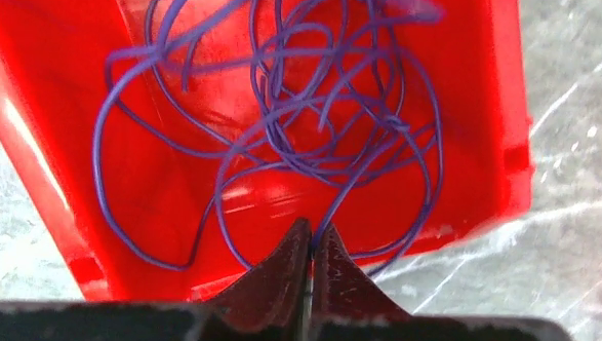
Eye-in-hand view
How far away from the viewer does the spot at <330, 176> sit? Reply in plain English.
Answer: About 18.3 cm from the camera.
Which of the spot at <417, 190> and the spot at <119, 113> is at the front, depth-wise? Reply in plain English.
Answer: Going with the spot at <119, 113>.
How distant is the spot at <330, 176> from the spot at <478, 281>? Reply in plain English.
Answer: Straight line: 10.0 cm.
Looking at this photo, is the spot at <478, 281> farther from the camera than the spot at <153, 285>? True or false?
Answer: true
Measure the straight-line distance from the spot at <417, 190> to the spot at <374, 164>. Reply in plain English.
Answer: Just about 2.1 cm.
Is the spot at <152, 49> less than 30 cm out from the lens? True or false?
Answer: true
